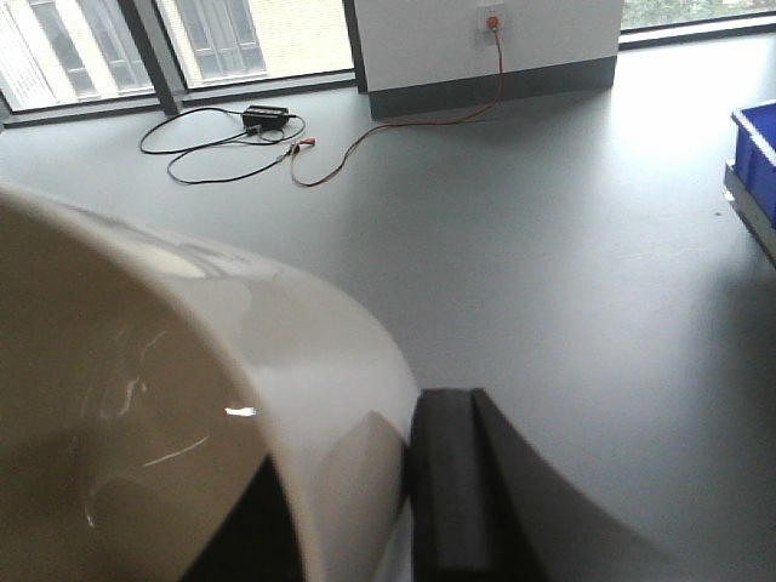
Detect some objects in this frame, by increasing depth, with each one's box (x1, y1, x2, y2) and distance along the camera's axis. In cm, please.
1. blue plastic crate: [732, 101, 776, 226], 122.2 cm
2. black power adapter: [241, 105, 293, 133], 231.4 cm

